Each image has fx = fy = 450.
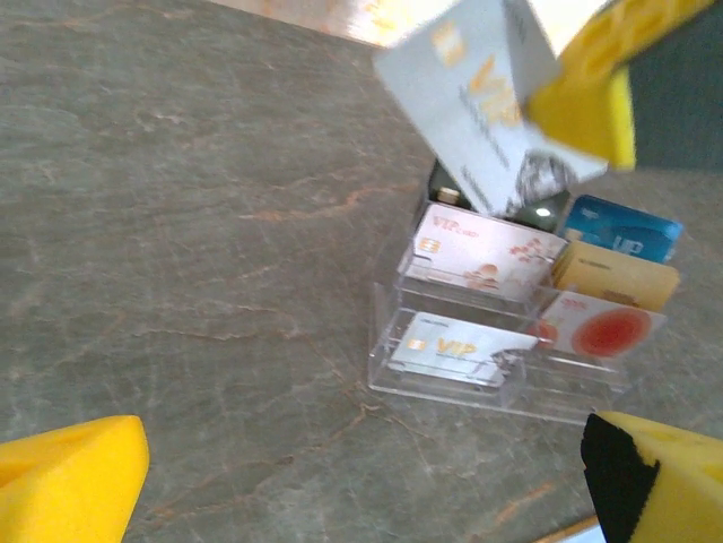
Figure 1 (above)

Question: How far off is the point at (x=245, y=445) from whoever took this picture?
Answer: 24.7 cm.

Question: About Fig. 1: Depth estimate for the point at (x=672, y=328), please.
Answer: 42.2 cm.

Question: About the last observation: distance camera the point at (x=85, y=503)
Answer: 7.7 cm.

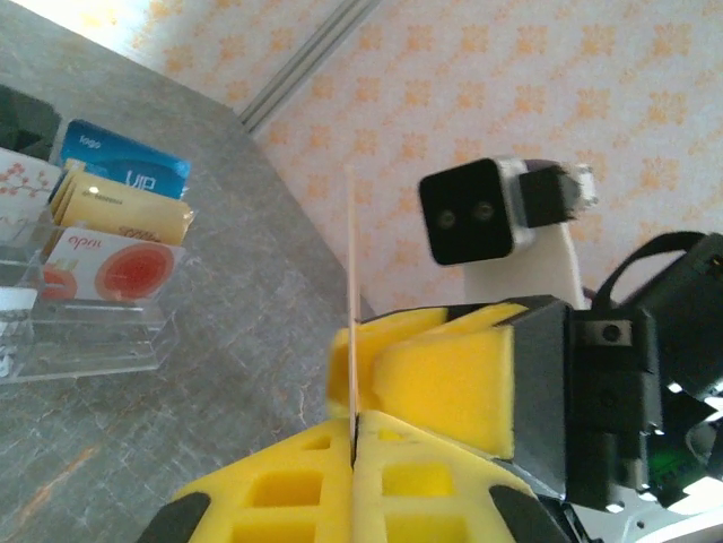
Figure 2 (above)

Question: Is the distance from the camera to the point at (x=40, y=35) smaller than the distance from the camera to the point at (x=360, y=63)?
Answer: Yes.

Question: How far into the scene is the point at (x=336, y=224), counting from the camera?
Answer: 84.3 cm.

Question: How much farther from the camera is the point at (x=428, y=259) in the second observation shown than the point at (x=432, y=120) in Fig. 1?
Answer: 61.2 cm.

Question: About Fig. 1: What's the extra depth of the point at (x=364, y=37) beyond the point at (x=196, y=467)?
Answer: 32.4 cm.

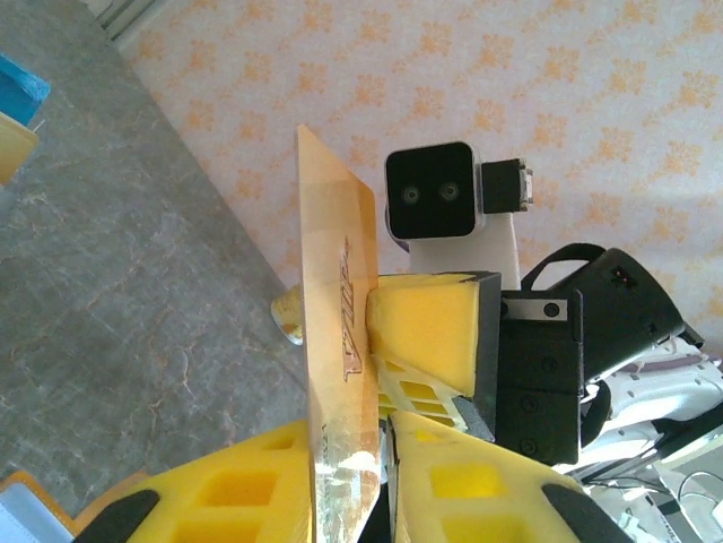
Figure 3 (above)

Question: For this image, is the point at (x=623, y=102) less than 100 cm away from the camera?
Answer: Yes.

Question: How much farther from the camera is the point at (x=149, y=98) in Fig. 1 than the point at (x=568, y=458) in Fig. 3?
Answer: 22.8 cm.

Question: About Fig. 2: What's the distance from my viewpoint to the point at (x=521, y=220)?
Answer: 17.8 cm.

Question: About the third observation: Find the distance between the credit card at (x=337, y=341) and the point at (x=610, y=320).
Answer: 18.6 cm.

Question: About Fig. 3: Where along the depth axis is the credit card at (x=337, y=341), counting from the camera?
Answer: 9.2 cm.

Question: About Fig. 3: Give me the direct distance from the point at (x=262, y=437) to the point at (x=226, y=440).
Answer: 33.5 cm.

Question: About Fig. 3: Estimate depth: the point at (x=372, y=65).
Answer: 68.6 cm.

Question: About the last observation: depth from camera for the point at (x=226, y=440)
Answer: 38.0 cm.

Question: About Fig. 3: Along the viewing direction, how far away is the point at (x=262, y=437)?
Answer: 8.0 cm.

